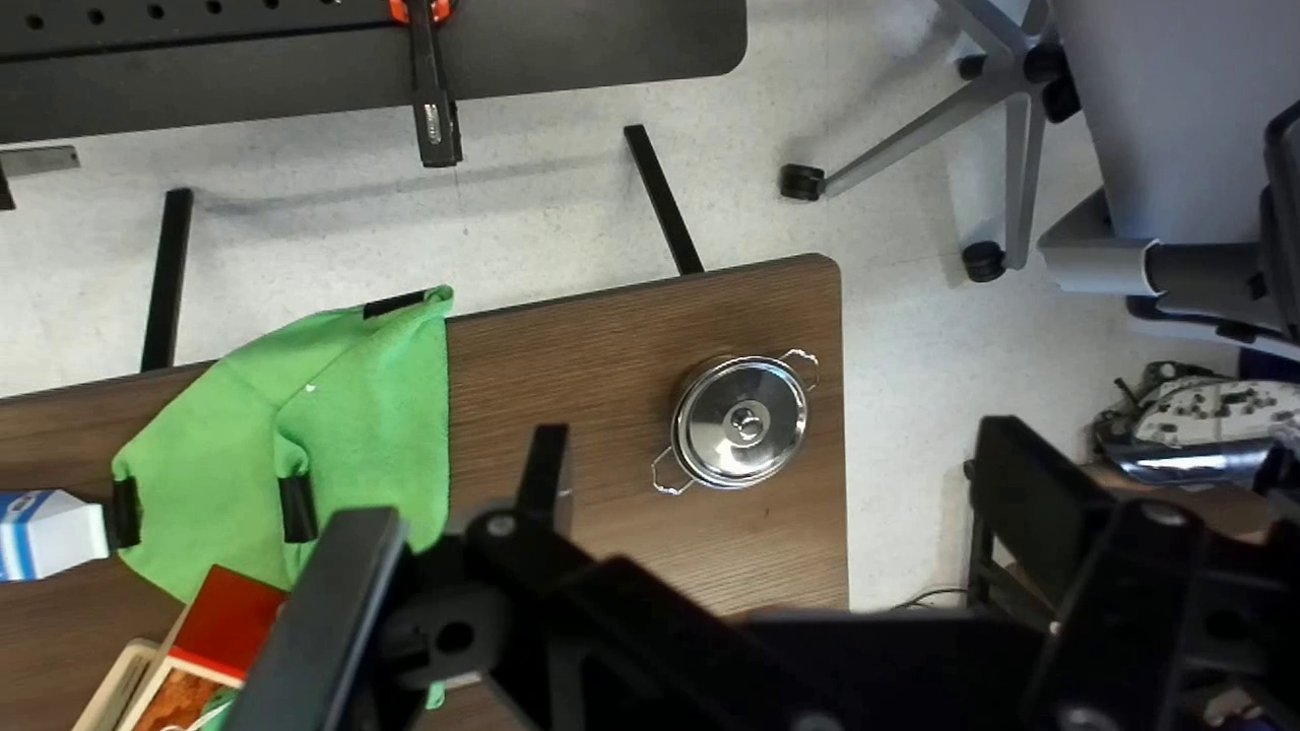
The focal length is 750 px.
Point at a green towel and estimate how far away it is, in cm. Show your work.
Pixel: (318, 404)
Edge pixels: (137, 485), (448, 419)
Apparent size = sqrt((448 - 137)^2 + (485 - 419)^2) = 318 px
Real size ≈ 19.5 cm
Depth = focal length * real size / apparent size = 750 * 19.5 / 318 = 46.0 cm
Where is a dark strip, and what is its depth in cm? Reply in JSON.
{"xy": [296, 485], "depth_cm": 47.9}
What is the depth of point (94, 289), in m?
1.02
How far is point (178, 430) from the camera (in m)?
0.46
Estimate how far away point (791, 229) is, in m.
1.20
